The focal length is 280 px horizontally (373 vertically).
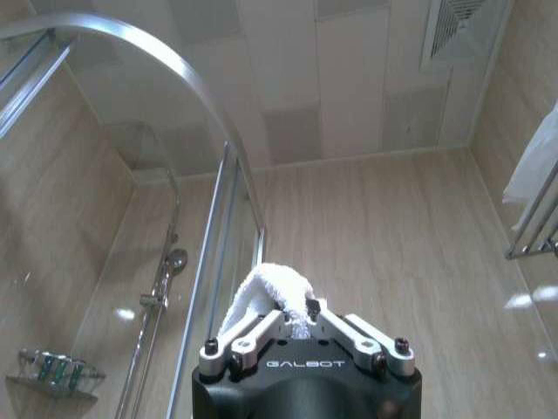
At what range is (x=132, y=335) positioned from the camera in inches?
50.94

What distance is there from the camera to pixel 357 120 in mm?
1466

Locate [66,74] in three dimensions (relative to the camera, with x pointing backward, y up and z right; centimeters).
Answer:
(-133.8, 49.1, -101.9)

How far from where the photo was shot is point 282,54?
1298 mm

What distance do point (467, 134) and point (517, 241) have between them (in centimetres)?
76.2

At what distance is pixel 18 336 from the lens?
3.592ft

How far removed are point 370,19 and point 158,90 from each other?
101.4cm

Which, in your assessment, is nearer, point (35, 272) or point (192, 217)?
point (35, 272)

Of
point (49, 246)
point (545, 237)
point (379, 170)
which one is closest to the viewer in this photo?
point (545, 237)

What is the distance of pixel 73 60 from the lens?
1.296 meters

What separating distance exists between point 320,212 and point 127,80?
1.066 metres

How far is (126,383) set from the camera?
3.917ft

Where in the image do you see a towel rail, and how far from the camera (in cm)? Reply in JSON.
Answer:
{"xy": [529, 253], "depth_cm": 89.4}

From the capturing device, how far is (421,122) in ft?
4.764

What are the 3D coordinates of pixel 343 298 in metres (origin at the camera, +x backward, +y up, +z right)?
(-1.224, -0.275, 0.266)

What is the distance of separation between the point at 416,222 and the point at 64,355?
166.9 cm

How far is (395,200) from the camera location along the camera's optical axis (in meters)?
1.422

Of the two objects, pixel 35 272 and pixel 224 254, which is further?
pixel 35 272
